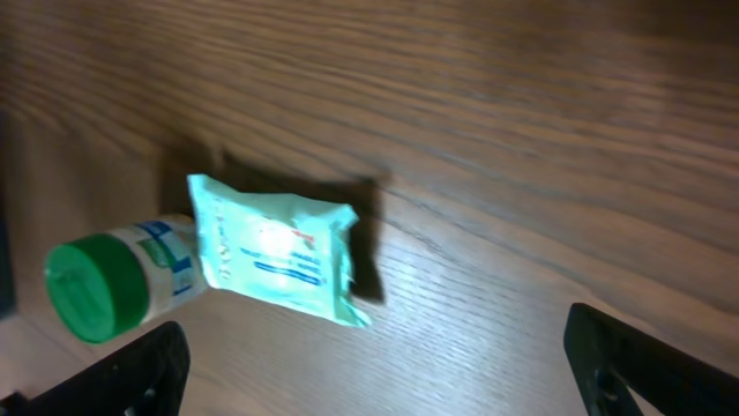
Input: Are my finger tips less than 30 centimetres off from the pale green wipes pack?
Output: Yes.
Input: Fingertips to the green-lidded jar, what's the distance, in cm? No need to be exact.
Output: About 19 centimetres.
